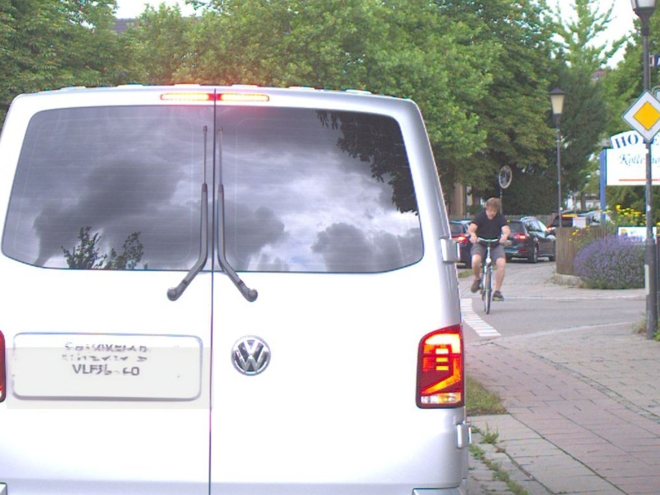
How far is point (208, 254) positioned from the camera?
7.61 m

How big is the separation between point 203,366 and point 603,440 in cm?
764

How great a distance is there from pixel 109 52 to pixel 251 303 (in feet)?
158

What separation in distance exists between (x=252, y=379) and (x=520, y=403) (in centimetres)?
998

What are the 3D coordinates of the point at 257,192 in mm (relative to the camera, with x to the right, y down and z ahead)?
(-250, -188, 7697)

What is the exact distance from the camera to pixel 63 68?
54.2 metres

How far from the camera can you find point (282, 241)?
24.8 ft

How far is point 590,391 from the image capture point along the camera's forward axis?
18.3 meters

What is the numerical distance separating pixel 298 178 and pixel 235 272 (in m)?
0.38

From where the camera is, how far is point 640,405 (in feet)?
56.2

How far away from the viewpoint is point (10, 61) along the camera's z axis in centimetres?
5396

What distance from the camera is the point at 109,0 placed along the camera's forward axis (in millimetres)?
58747

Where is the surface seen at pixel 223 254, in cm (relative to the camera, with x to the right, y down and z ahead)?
(-36, 2, 762)

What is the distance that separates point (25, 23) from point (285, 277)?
152 ft

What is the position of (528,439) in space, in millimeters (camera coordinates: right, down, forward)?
(1330, 1284, 15107)

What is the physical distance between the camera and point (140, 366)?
25.2 feet

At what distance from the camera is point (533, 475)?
1323 cm

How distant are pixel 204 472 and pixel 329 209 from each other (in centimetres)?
98
